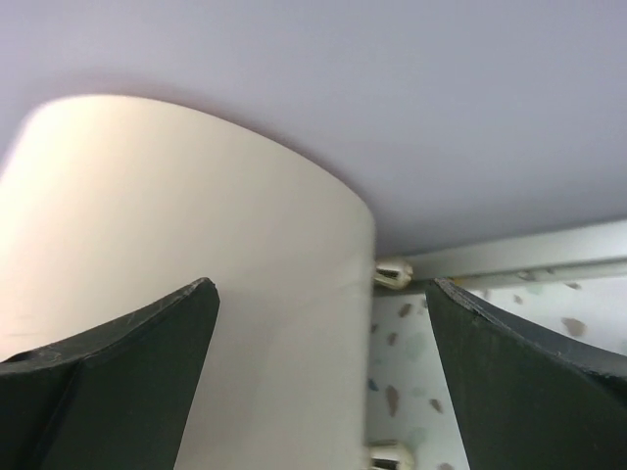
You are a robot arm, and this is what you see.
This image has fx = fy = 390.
lens-to-spot at [300, 264] distance: 0.197 m
deeper object, the spot at [163, 287] vs the spot at [593, 321]: the spot at [593, 321]
more distant: the spot at [191, 194] or the spot at [211, 314]: the spot at [191, 194]
depth of the spot at [107, 234]: 0.157 m
distance the spot at [107, 234] to the spot at [300, 264]: 0.088 m
